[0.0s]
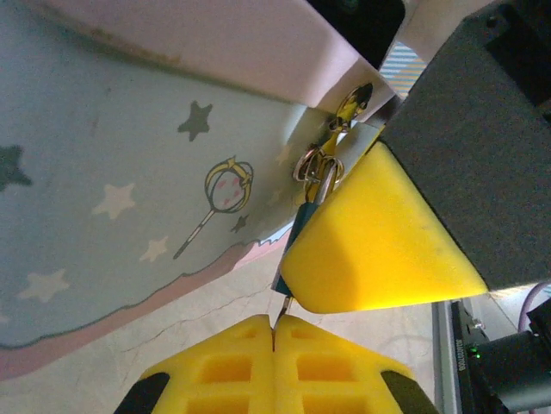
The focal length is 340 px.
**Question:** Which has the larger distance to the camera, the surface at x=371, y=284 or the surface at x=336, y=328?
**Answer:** the surface at x=336, y=328

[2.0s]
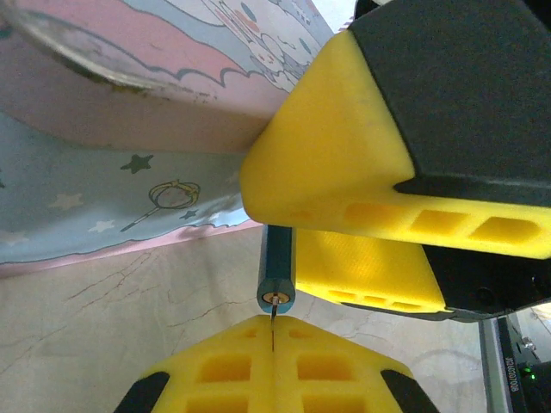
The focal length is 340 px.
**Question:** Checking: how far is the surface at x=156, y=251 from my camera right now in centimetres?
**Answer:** 12.4 centimeters

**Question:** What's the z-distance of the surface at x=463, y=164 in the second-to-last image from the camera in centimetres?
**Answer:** 6.5 centimeters

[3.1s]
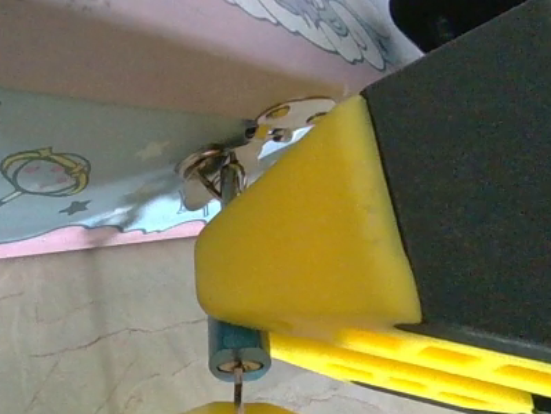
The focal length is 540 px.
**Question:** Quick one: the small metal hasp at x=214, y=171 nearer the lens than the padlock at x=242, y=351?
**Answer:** no

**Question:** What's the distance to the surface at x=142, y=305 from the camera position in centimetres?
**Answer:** 14.3 centimeters

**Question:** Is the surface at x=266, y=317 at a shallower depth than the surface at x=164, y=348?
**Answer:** yes

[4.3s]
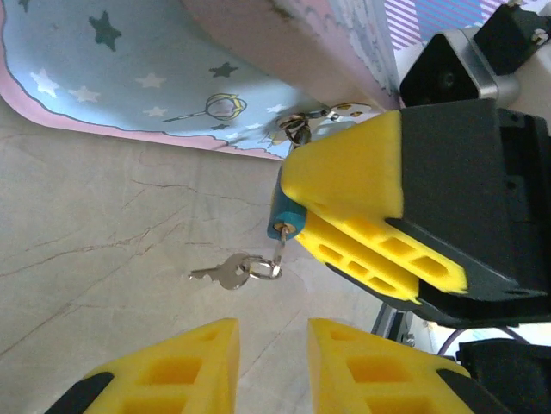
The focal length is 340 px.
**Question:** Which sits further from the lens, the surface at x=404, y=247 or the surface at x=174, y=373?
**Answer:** the surface at x=404, y=247

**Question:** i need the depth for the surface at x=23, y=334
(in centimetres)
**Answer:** 8.6 centimeters

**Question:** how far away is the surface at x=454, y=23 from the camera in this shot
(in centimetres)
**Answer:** 53.5 centimeters

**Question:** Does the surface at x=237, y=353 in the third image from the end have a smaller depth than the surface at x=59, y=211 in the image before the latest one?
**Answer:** yes

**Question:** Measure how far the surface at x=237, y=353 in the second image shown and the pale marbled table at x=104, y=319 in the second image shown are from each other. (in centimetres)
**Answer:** 5.0 centimeters

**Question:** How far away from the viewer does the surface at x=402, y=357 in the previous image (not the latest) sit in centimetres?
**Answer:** 9.2 centimeters

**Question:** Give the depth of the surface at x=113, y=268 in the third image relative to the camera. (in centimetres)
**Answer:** 14.1 centimeters

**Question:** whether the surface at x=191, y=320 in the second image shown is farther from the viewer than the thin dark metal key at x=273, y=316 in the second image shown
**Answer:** yes

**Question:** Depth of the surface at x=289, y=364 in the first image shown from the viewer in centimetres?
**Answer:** 6.7 centimeters

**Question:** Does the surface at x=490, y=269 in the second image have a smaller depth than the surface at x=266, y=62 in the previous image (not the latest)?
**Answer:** no

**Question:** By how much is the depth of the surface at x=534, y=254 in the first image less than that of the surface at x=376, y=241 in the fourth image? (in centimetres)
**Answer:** 3.9 centimeters

